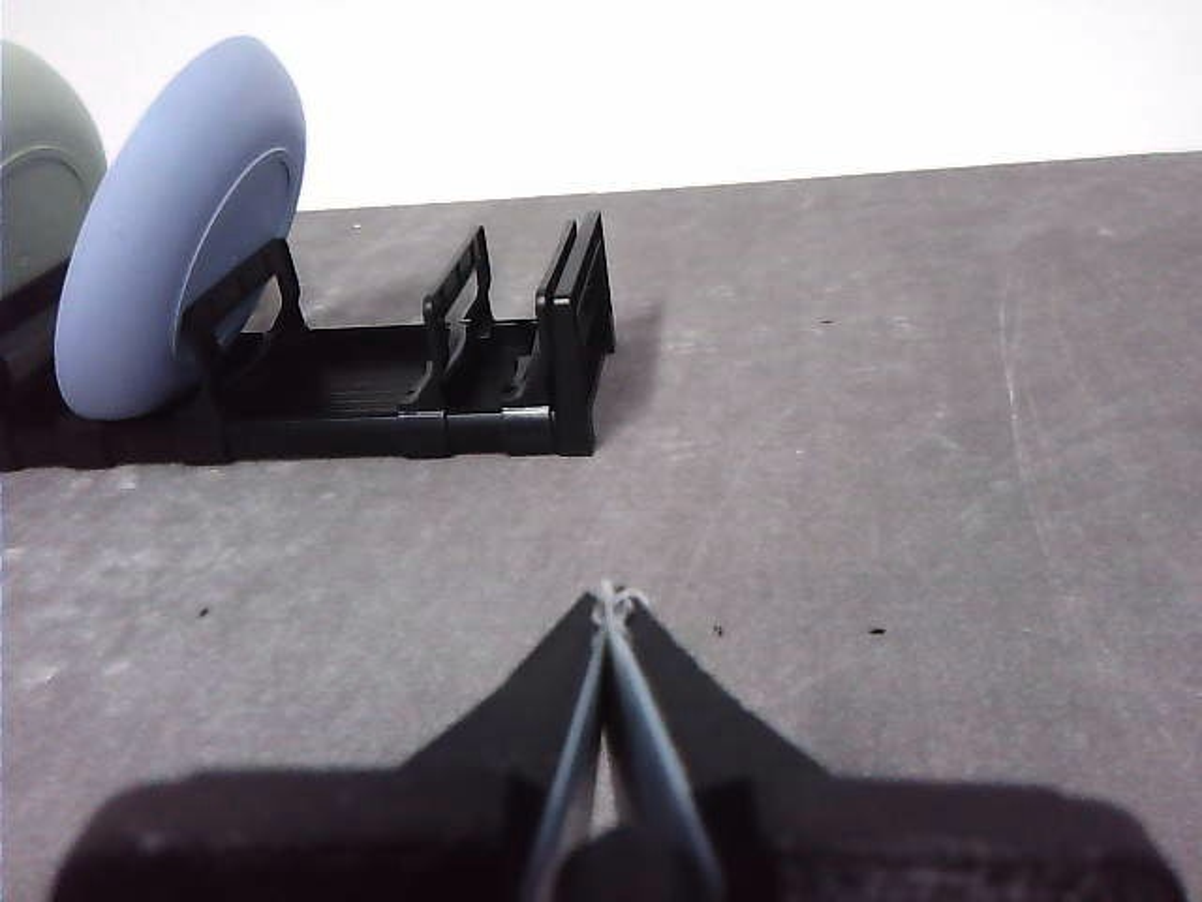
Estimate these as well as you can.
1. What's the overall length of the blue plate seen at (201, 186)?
~18.2 cm.
